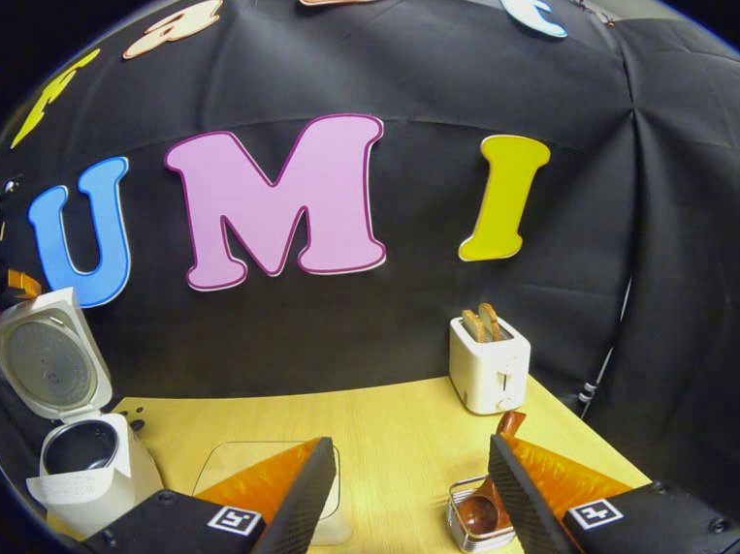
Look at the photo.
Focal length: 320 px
(1) depth check: point (555, 446) beyond point (498, 99)?
A) No
B) Yes
Solution: A)
(2) Looking at this photo, what's the depth of point (650, 389)?
A) 17.7 in
B) 9.4 in
Solution: A)
(3) In three-dimensional space, how far apart are point (650, 389) and point (541, 469)?
A) 13.2 in
B) 28.0 in
C) 3.0 in
D) 6.2 in
Solution: B)
(4) Quick sanity check: point (605, 436) more than 40 in out from the camera?
A) No
B) Yes
Solution: A)
(5) Find out if point (437, 432) is farther than 9 in from the camera
A) Yes
B) No
Solution: A)
(6) Tell me how far into the scene point (230, 354) sits, measured from the camera.
A) 23.3 in
B) 163.3 in
C) 44.6 in
D) 85.4 in
Solution: A)
(7) How far from the camera would you say point (541, 469) is?
A) 1.8 in
B) 3.3 in
Solution: B)
